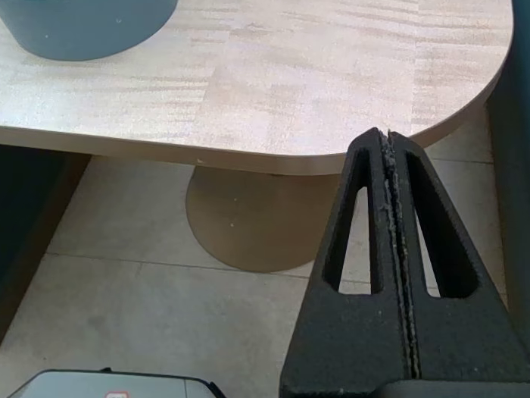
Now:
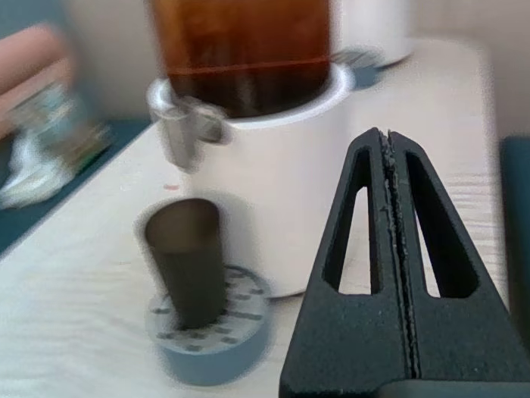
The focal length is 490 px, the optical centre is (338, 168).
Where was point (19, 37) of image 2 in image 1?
out of view
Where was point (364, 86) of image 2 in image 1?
out of view
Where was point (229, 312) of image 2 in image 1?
out of view
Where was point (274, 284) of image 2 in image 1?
out of view
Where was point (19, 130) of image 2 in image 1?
out of view
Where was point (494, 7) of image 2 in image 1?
out of view
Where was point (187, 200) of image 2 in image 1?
out of view
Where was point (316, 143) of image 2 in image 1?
out of view
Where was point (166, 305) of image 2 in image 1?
out of view
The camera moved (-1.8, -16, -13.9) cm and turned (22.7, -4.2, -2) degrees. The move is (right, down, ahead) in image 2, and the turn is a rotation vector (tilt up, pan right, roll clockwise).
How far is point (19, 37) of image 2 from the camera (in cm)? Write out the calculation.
Match in image 1: out of view, so can't triangulate
Depth by eye ≈ 135.3 cm
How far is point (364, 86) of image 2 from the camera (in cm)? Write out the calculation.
Match in image 1: out of view, so can't triangulate
Depth by eye ≈ 109.2 cm
